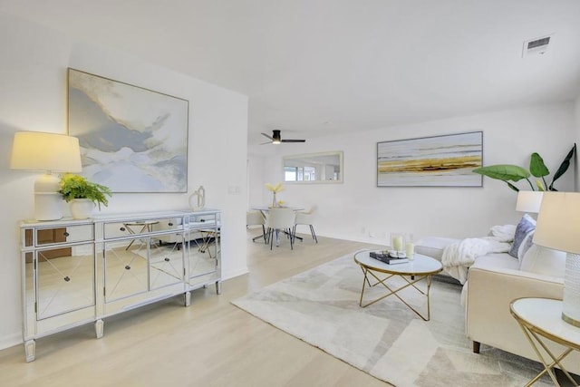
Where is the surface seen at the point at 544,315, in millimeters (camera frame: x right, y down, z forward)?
(1320, 635, 1370)

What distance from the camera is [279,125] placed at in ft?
17.6

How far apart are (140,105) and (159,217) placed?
117 cm

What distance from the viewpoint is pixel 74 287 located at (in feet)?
6.63

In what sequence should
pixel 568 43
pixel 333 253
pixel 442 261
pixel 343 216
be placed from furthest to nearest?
pixel 343 216, pixel 333 253, pixel 442 261, pixel 568 43

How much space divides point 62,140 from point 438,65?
341cm

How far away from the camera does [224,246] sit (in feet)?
11.3

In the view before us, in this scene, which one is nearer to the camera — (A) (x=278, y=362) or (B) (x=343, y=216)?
(A) (x=278, y=362)

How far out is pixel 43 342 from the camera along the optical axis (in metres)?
2.05

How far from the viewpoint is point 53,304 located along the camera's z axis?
1.93 m

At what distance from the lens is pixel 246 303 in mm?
2719

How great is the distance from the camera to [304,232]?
277 inches

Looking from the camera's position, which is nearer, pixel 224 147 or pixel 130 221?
pixel 130 221

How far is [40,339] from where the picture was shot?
82.0 inches

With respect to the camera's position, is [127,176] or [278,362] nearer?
[278,362]

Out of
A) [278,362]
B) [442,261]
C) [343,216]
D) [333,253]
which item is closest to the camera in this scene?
[278,362]

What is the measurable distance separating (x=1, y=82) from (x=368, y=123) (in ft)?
16.2

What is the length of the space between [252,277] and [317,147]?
417 cm

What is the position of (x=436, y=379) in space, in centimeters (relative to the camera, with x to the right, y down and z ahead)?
(91, 116, 165)

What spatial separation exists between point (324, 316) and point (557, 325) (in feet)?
5.26

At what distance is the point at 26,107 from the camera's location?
6.74 ft

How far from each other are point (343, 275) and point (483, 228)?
2.73 m

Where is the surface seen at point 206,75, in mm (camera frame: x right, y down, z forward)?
(-957, -1345, 3014)
